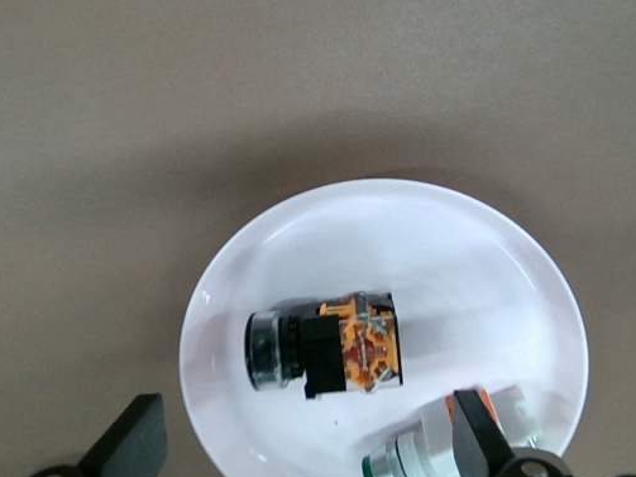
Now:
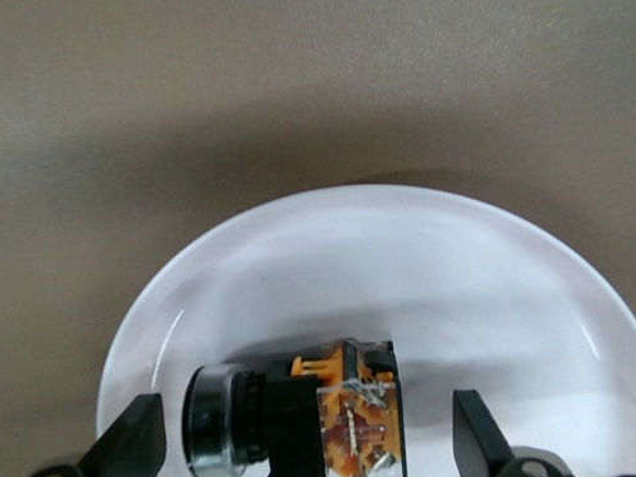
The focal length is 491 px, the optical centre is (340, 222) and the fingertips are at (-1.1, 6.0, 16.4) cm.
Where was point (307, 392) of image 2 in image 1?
[331, 325]
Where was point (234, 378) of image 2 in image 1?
[279, 320]
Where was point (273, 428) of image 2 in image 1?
[308, 350]
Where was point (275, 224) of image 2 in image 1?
[304, 210]
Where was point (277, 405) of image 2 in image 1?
[311, 334]
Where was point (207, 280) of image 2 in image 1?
[256, 252]
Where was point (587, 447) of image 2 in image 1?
[536, 369]
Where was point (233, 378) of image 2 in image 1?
[278, 320]
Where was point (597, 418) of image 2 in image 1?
[542, 348]
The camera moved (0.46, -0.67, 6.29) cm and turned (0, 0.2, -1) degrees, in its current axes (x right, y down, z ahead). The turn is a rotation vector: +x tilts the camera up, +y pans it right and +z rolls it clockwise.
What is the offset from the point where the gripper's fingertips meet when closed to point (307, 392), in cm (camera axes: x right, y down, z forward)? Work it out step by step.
In image 1: (331, 325)
Lens distortion: small
Corrected for the turn = (331, 325) rotated by (0, -0.2, 1) degrees = (327, 325)
Parallax in y = 325 - 392 = -67 px
Pixels from centre = 325 - 222 = 103 px
Depth = (focal length * move down - pixels from centre * move ahead) / parallax = (491 * (-0.67) - 103 * 6.29) / (-67) = (-328.97 - 647.87) / (-67) = -976.84 / (-67) = 14.6 cm
Right of the camera = (x - centre x) * depth / focal length = (307 - 340) * 14.6 / 491 = -1.0 cm
Down from the camera = (y - centre y) * depth / focal length = (392 - 222) * 14.6 / 491 = 5.1 cm
Offset = (right, down, depth) - fingertips = (-1.0, 5.1, 14.6) - (-1.1, 6.0, 16.4) = (0.1, -0.9, -1.8) cm
If I closed now, would that point be between the fingertips? maybe
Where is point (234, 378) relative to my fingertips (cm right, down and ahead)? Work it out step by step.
In image 1: (279, 320)
Lens distortion: small
Corrected for the turn = (279, 320) rotated by (0, -0.2, 1) degrees = (276, 319)
Parallax in y = 319 - 378 = -59 px
Pixels from centre = 319 - 222 = 97 px
Depth = (focal length * move down - pixels from centre * move ahead) / parallax = (491 * (-0.67) - 97 * 6.29) / (-59) = (-328.97 - 610.13) / (-59) = -939.1 / (-59) = 15.9 cm
Right of the camera = (x - centre x) * depth / focal length = (234 - 340) * 15.9 / 491 = -3.4 cm
Down from the camera = (y - centre y) * depth / focal length = (378 - 222) * 15.9 / 491 = 5.1 cm
Offset = (right, down, depth) - fingertips = (-3.4, 5.1, 15.9) - (-1.1, 6.0, 16.4) = (-2.3, -0.9, -0.5) cm
If I closed now, would that point be between the fingertips? maybe
